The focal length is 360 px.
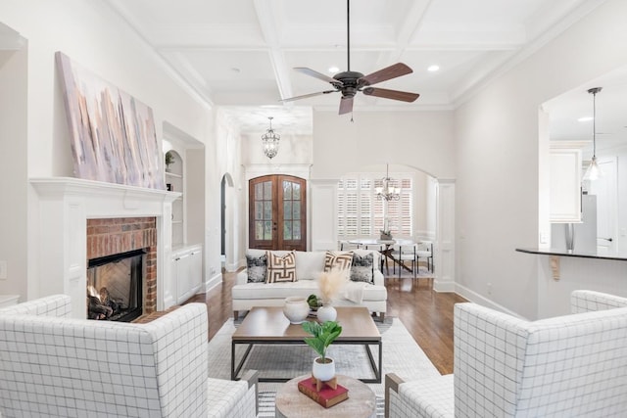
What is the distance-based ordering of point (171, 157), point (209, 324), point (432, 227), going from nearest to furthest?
point (209, 324)
point (171, 157)
point (432, 227)

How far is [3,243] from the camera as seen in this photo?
2322 millimetres

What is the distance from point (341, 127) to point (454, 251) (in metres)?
2.90

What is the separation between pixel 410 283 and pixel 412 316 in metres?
2.22

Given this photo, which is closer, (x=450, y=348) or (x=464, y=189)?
(x=450, y=348)

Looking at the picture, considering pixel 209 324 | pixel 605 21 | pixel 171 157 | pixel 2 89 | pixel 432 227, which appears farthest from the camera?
pixel 432 227

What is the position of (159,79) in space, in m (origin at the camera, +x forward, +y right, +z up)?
(4.30, -1.85, 1.55)

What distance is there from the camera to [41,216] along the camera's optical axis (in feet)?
7.93

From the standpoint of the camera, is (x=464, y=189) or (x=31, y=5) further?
(x=464, y=189)

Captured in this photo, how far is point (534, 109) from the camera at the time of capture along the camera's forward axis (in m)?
3.92

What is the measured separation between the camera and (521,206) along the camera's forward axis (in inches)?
165

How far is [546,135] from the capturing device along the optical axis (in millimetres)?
3857

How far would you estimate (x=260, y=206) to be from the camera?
904 cm

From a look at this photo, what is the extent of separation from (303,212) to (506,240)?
206 inches

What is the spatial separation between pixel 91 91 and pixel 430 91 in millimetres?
5016

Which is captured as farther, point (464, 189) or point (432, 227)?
point (432, 227)

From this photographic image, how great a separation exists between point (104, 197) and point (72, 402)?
6.55ft

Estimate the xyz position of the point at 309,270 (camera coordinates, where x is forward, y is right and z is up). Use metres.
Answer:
(5.00, -0.06, -0.86)

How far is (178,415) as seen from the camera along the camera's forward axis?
4.42ft

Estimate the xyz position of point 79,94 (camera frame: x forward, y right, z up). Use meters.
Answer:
(2.78, -1.81, 0.89)

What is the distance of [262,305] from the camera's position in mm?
4477

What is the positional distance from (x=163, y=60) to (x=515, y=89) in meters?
4.22

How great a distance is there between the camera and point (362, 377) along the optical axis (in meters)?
2.93
